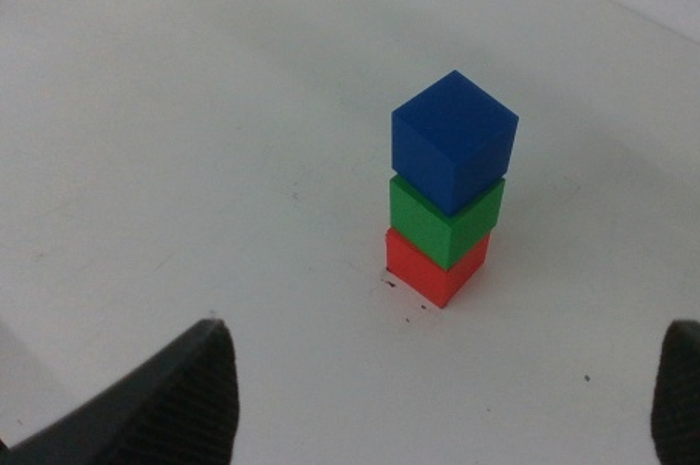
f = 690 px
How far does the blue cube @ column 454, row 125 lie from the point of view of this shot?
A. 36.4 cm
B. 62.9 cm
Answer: A
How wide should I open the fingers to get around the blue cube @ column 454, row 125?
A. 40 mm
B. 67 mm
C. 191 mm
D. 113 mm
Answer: B
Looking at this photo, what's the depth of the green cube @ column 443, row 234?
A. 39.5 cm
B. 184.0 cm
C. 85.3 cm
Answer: A
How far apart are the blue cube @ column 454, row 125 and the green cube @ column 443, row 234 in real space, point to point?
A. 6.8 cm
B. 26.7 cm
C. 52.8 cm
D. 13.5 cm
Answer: A
